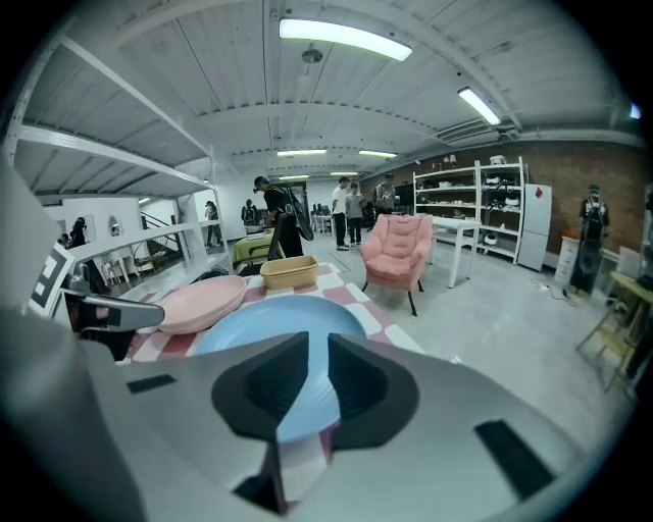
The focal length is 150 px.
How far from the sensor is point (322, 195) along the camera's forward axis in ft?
18.99

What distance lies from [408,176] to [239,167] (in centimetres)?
559.2

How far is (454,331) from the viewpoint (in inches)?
37.55

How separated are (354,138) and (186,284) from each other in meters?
4.61

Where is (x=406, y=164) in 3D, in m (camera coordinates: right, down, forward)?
(2.947, -3.184, 4.201)

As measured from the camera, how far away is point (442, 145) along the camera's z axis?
3031mm

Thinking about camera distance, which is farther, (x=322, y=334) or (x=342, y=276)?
(x=342, y=276)

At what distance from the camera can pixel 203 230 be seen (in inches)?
172.17

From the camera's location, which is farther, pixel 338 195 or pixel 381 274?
pixel 338 195

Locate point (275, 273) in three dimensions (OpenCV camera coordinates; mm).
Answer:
(-107, 34, 387)

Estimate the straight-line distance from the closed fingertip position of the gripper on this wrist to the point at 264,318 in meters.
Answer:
0.20

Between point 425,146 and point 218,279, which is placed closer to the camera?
point 218,279

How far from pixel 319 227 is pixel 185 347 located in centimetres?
603.1

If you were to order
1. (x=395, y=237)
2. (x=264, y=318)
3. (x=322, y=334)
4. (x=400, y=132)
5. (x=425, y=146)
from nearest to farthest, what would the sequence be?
(x=322, y=334), (x=264, y=318), (x=395, y=237), (x=400, y=132), (x=425, y=146)

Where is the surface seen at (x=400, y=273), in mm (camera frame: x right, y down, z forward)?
(700, 111, 1207)

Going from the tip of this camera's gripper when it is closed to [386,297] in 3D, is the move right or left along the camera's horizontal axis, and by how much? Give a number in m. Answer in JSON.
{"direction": "right", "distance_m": 0.761}

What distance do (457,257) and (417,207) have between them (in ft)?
11.33

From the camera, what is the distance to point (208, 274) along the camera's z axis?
1669 millimetres

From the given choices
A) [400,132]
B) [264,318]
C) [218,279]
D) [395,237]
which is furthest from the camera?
[400,132]

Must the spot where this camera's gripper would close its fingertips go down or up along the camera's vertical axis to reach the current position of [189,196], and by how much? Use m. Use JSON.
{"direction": "up", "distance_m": 0.874}

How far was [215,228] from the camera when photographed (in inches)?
166.40

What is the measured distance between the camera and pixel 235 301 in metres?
0.30

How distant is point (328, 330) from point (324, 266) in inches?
12.19

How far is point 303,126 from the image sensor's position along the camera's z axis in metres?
2.70

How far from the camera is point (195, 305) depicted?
346 millimetres

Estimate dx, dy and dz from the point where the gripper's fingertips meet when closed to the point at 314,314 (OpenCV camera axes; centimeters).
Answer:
(0.2, 4.8, 17.2)

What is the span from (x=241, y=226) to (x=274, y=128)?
340.7 centimetres
